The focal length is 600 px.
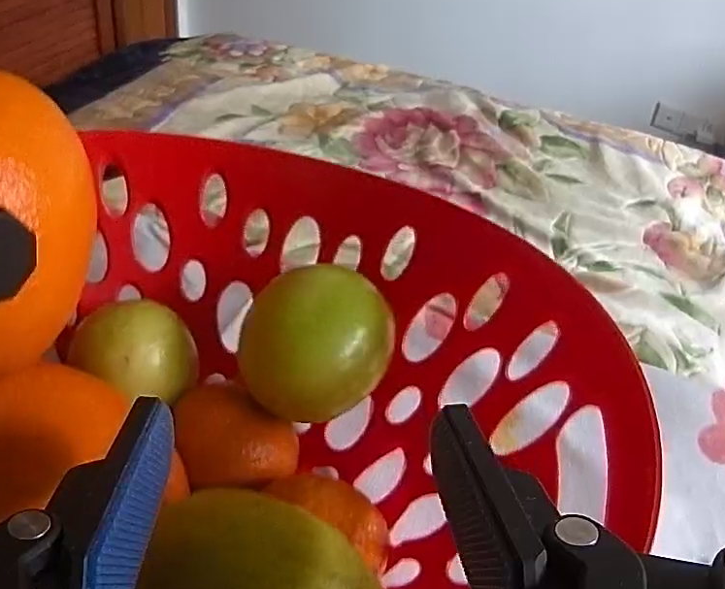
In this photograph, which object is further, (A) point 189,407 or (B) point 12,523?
(A) point 189,407

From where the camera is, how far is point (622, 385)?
135mm

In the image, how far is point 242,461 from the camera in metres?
0.182

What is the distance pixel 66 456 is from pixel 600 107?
1.964 meters

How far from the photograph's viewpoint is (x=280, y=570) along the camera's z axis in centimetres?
11.1

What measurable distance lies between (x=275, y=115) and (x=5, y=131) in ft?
3.158

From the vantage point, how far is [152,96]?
98.0cm

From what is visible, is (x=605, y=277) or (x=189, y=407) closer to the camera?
(x=189, y=407)

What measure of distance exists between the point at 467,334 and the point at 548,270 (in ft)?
0.122

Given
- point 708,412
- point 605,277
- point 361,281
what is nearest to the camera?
point 361,281

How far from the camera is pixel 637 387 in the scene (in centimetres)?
13.0

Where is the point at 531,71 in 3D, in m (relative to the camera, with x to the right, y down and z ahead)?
(0.561, -0.711, 1.792)

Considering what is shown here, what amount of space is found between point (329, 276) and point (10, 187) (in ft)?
0.318

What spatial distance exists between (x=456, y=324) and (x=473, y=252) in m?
0.025

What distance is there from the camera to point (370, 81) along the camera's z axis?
1166mm

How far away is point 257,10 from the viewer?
1977 mm

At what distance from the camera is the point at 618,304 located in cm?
73.9

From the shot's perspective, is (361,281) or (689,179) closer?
(361,281)

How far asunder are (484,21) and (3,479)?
1.925 meters

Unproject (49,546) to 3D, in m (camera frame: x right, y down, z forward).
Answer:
(-0.042, 0.036, 0.070)

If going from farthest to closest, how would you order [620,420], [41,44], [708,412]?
[41,44], [708,412], [620,420]

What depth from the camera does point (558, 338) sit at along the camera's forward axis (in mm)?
166

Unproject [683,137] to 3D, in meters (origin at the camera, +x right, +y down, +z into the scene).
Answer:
(1.069, -0.493, 1.716)
